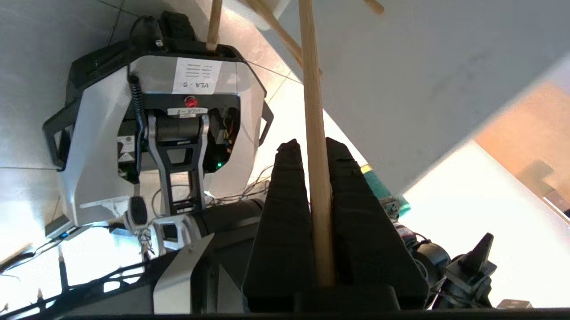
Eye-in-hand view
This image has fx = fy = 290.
Is point (78, 260) nearer than 60 centimetres to the camera or not? Return a boolean. false
From the camera's point of view, which is nearer: point (146, 31) or point (112, 262)? point (146, 31)
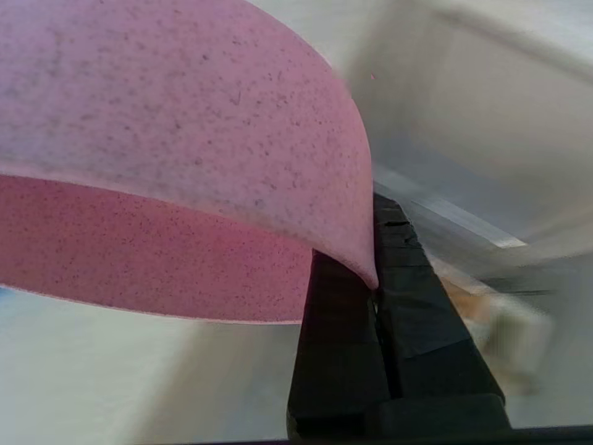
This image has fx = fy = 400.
Is point (285, 269) nearer than 40 centimetres to the camera or not? Return a boolean. true
From the camera's point of view, which is nearer: point (55, 348) or point (482, 47)? point (55, 348)
